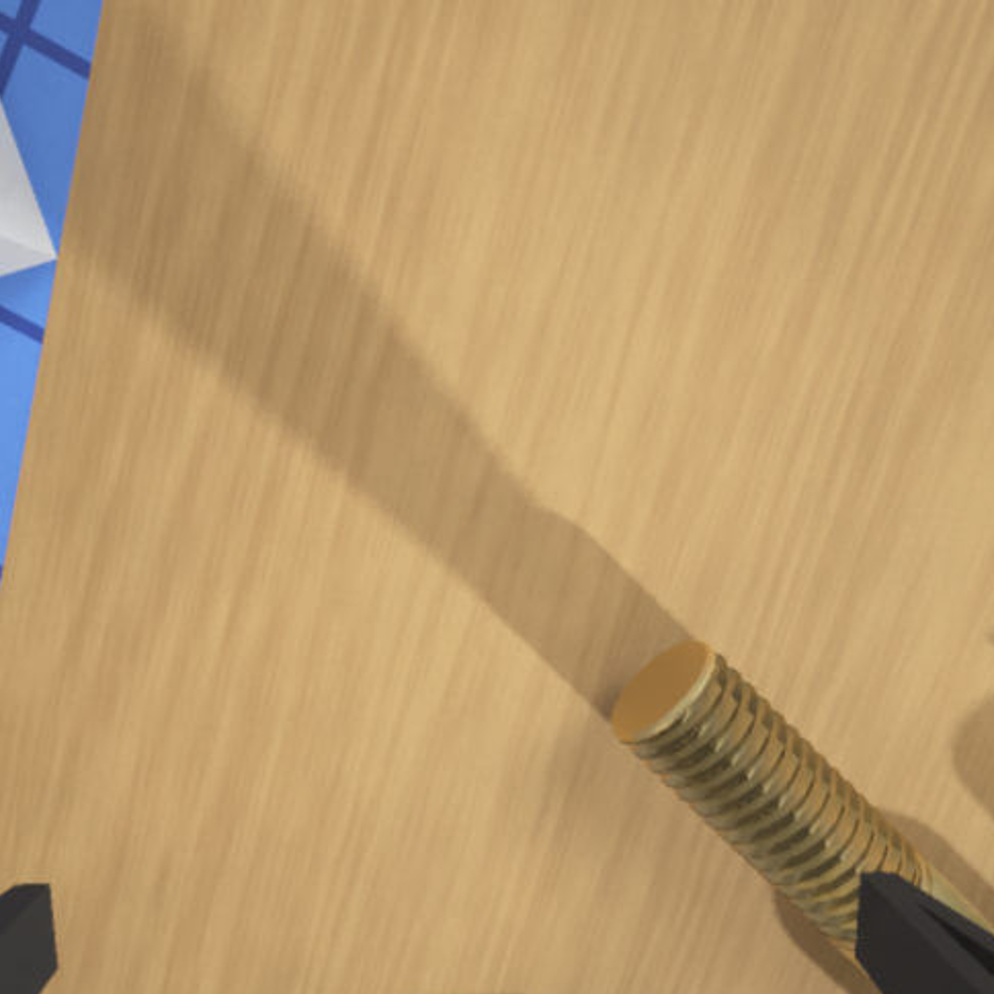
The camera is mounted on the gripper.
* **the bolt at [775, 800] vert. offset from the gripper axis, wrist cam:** up 14 millimetres
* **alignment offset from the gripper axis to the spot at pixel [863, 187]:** right 61 millimetres and up 101 millimetres
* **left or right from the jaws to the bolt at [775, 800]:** right
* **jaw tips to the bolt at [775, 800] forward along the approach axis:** 6 millimetres
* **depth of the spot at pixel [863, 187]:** 124 millimetres
